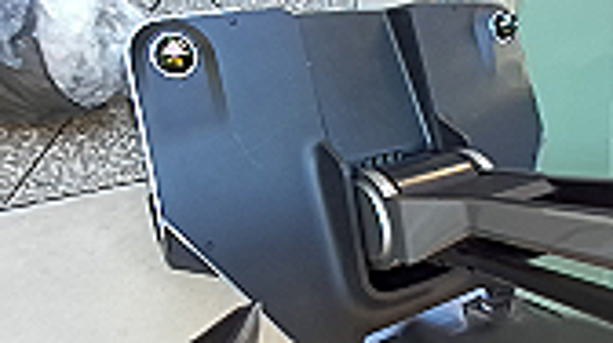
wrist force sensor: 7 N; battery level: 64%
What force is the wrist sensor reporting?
7 N

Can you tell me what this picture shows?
A blurry close view of a dark, angular panel with a hinged arm attached, set over a pale surface with speckled flooring and a crinkled grey item at the upper left.

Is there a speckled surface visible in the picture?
Yes, there is a speckled grey surface toward the upper left.

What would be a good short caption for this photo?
Dark hinged panel above a pale surface

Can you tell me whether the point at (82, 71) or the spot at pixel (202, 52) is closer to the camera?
the spot at pixel (202, 52)

